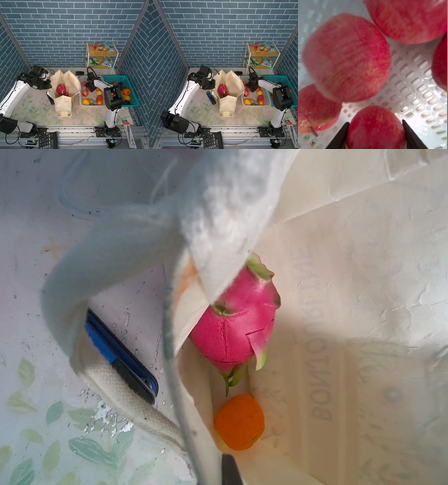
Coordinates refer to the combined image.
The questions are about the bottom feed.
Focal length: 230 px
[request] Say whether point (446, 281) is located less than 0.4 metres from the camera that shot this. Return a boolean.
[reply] True
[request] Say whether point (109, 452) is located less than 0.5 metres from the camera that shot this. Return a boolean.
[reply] True
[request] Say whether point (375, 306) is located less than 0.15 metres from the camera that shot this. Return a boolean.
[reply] False
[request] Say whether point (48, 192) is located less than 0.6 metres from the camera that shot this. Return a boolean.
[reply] True
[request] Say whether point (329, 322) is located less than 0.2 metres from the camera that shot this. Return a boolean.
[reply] False
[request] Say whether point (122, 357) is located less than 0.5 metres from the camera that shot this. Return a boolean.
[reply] True
